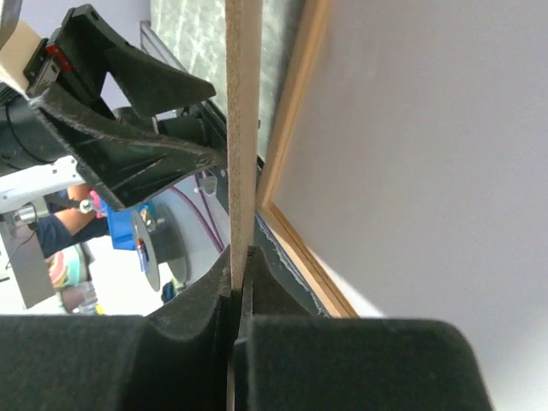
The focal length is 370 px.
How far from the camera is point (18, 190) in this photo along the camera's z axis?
47.4 cm

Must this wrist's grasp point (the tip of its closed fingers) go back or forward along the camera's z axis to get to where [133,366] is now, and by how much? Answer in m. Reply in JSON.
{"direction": "back", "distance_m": 0.118}

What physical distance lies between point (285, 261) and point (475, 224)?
0.793ft

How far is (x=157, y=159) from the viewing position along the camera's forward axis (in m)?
0.261

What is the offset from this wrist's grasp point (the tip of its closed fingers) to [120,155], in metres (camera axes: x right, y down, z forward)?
(-0.094, -0.053, 0.103)

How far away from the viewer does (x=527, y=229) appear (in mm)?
212

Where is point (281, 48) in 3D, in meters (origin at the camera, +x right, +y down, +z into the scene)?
(0.007, -0.150, 0.354)

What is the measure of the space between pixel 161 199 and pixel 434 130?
2.454 feet

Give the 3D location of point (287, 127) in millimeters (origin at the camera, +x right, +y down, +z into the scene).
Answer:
(12, -75, 355)

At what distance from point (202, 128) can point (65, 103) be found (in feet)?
0.994

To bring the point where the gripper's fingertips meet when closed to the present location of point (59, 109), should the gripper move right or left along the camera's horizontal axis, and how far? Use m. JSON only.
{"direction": "left", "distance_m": 0.113}

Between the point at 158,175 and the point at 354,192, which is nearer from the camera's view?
the point at 158,175

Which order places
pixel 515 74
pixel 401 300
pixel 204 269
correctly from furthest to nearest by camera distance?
pixel 204 269, pixel 401 300, pixel 515 74

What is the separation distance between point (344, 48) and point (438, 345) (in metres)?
0.291

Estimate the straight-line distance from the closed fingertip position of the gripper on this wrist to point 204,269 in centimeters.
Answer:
62.4

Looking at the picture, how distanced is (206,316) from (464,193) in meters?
0.213

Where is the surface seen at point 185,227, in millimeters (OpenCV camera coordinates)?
(-188, 46, 780)

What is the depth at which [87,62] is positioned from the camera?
28.2 centimetres

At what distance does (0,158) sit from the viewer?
26.6cm

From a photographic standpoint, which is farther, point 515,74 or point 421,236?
point 421,236

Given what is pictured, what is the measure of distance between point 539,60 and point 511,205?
0.254 feet

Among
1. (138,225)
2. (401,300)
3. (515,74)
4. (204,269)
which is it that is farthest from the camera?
(138,225)

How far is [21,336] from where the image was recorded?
3.1cm

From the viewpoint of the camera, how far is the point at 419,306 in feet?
0.960

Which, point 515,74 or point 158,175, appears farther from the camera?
point 158,175

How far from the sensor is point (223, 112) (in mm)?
495

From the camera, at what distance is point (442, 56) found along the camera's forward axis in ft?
0.742
